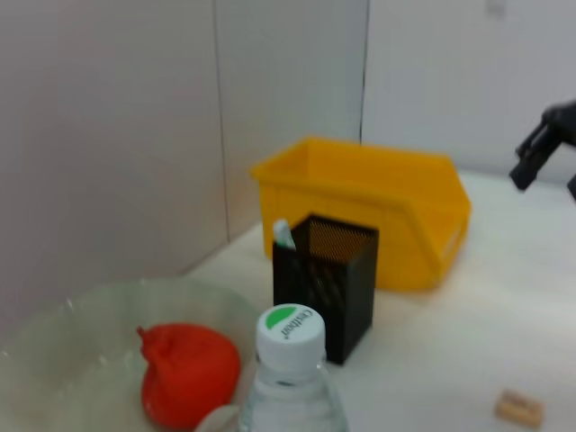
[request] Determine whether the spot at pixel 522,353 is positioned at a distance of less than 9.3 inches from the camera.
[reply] No.
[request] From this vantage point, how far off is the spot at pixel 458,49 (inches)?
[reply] Around 34 inches.
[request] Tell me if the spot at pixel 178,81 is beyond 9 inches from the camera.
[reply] Yes.
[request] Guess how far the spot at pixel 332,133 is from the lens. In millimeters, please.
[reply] Around 898 millimeters.
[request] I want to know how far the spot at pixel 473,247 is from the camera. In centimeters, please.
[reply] Around 68 centimeters.
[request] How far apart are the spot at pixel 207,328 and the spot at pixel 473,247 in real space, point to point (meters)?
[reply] Around 0.38 meters.
